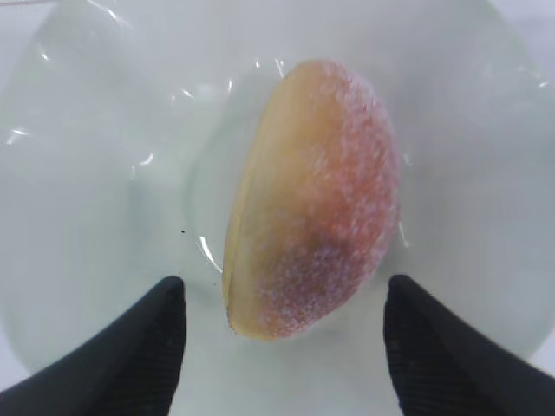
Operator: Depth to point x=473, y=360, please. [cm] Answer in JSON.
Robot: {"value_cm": 7.7}
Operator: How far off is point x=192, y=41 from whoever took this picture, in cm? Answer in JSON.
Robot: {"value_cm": 19.7}
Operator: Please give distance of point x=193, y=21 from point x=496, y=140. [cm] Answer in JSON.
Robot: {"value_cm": 13.8}
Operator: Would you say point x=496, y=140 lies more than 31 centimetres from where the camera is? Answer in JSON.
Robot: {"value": false}
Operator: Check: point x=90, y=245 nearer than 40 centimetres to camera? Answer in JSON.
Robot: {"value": true}
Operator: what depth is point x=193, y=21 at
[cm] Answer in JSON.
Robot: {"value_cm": 19.1}
